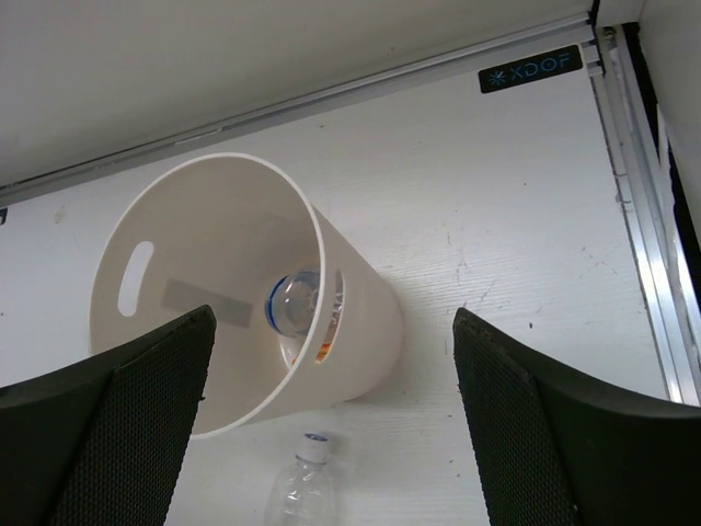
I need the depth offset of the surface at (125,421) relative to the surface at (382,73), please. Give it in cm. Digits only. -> -48.3
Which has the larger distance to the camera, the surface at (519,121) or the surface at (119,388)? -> surface at (519,121)
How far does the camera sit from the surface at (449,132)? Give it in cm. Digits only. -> 51.2
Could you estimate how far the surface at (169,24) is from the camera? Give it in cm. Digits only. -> 50.0
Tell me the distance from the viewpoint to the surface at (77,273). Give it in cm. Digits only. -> 69.1
